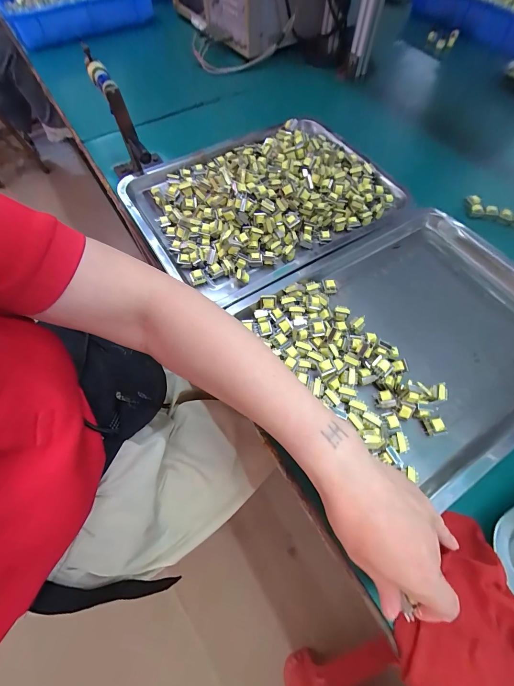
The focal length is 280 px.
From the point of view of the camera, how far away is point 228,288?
39.6 centimetres

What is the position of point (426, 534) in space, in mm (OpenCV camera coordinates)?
(120, 136, 200)

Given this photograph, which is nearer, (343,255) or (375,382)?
(375,382)

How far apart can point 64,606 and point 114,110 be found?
23.64 inches

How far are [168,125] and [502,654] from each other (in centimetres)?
122.8

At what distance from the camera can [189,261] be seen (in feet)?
1.27

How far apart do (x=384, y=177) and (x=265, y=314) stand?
33.4cm

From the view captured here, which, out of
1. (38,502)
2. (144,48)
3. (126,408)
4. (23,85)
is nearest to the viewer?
(38,502)

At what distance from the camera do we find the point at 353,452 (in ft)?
0.66

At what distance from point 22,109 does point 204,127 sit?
1222 millimetres

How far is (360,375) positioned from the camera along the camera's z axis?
319 millimetres

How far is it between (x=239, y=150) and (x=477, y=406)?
50.4 cm

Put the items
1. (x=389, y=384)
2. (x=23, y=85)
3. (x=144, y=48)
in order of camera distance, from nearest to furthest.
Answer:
(x=389, y=384), (x=144, y=48), (x=23, y=85)

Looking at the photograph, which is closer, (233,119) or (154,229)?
(154,229)

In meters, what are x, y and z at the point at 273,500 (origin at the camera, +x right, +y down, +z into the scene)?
(0.049, 0.467, 0.837)

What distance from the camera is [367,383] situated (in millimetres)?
317

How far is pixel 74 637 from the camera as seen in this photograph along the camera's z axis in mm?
643

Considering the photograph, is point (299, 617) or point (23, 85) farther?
point (23, 85)

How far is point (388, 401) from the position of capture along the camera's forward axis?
304mm

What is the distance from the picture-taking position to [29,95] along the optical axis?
4.344 ft

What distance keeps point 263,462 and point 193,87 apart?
3.048 feet

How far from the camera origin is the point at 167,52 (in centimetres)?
75.7

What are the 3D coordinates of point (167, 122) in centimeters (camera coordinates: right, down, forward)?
(-27.8, -68.6, 87.9)
